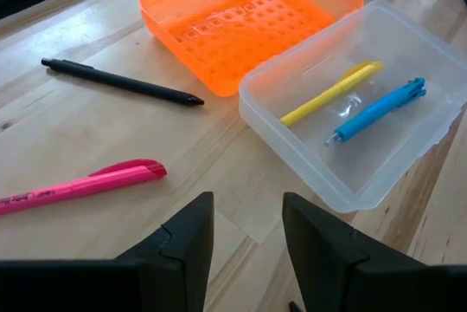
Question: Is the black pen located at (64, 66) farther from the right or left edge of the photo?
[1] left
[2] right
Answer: 2

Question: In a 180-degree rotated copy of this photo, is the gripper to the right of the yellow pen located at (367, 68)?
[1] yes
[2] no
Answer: 1

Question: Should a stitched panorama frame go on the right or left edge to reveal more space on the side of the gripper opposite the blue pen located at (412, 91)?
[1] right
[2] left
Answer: 2

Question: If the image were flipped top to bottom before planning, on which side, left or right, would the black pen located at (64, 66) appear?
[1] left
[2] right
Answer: 1

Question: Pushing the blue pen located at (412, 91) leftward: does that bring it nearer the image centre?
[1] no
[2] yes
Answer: 2

